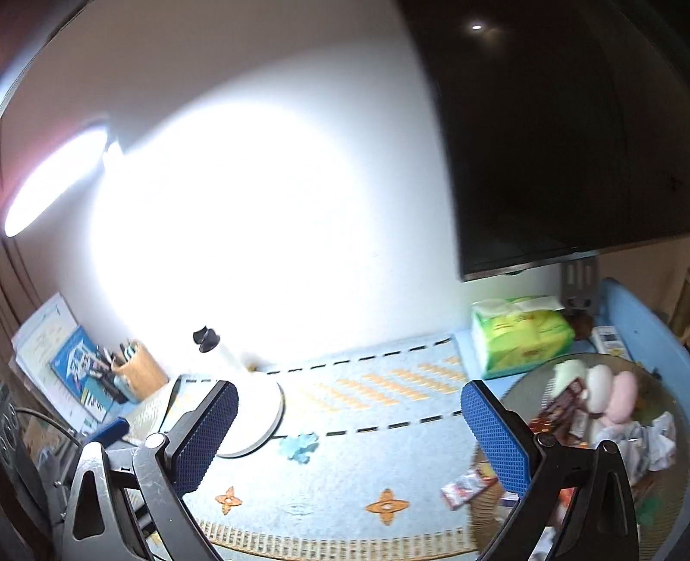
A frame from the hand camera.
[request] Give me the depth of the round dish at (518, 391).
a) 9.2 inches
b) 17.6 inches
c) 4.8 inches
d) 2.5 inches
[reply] a) 9.2 inches
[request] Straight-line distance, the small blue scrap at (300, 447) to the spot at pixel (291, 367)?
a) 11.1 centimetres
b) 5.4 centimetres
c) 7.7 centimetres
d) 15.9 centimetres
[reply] d) 15.9 centimetres
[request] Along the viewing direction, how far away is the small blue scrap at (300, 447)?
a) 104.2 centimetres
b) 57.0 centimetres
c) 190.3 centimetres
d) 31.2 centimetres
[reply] d) 31.2 centimetres
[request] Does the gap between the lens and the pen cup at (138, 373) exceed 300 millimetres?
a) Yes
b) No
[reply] a) Yes
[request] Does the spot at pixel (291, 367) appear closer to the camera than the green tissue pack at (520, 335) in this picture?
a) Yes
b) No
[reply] b) No
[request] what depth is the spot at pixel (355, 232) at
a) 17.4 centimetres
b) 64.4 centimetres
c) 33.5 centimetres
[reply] c) 33.5 centimetres
